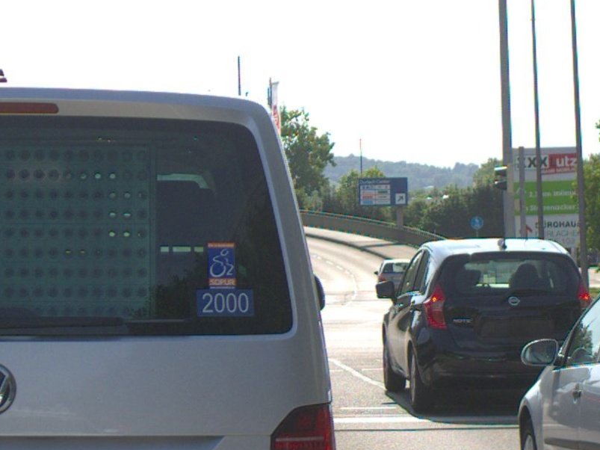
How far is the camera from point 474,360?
22.0 m

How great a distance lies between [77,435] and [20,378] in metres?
0.28

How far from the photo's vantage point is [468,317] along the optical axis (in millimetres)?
22133

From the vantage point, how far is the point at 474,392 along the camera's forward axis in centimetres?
2242

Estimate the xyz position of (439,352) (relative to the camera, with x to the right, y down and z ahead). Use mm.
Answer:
(1238, 1122, 22714)

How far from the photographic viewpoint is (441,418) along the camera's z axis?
22.1m

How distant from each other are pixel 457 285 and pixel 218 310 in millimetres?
16147

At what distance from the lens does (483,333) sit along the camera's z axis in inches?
866

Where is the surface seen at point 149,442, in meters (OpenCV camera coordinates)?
(-0.38, 0.55, 6.46)

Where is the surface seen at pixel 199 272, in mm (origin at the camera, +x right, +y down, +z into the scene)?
(-245, 115, 6232)

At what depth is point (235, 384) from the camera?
246 inches

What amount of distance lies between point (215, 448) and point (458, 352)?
51.5 ft

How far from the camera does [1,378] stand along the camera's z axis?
622 cm

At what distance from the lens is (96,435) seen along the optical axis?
643 centimetres

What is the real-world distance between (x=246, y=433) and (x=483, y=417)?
15896 mm

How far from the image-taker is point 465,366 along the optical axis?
21946mm
